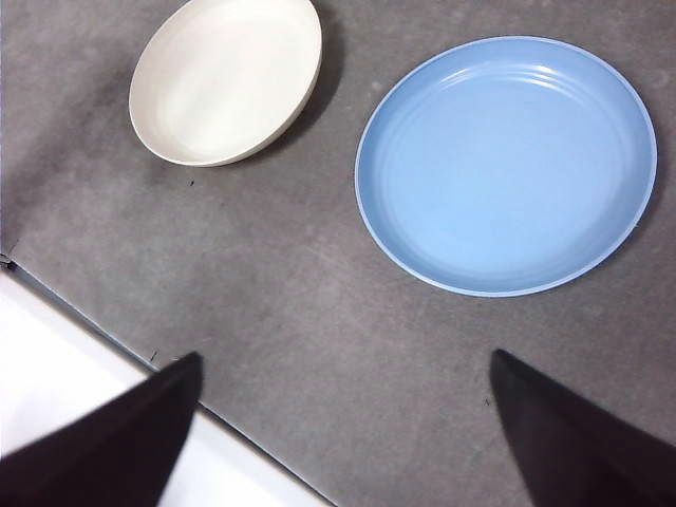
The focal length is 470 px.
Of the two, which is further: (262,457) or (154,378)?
(262,457)

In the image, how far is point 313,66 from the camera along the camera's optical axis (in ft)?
1.40

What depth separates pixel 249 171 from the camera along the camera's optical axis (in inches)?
16.78

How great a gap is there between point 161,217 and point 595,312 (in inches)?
14.33

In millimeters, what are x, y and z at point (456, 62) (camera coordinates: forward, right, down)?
(375, 87, -149)

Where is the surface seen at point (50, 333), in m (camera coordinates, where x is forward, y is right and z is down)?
(0.434, -0.269, 0.074)

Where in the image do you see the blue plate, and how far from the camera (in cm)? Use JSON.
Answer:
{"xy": [507, 163], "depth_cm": 35.3}

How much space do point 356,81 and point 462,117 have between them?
0.340 feet

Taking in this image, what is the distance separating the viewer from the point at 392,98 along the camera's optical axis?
0.38m

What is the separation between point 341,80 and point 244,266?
0.19 metres

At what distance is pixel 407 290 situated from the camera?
0.35 metres

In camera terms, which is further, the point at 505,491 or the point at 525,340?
the point at 525,340

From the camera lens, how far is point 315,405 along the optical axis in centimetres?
34.4

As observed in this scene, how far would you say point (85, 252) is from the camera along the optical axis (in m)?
0.46

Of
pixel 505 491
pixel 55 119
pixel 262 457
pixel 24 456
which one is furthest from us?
pixel 55 119

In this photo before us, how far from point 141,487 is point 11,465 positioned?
0.03m

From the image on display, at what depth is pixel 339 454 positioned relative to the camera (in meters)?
0.33

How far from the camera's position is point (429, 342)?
0.33 metres
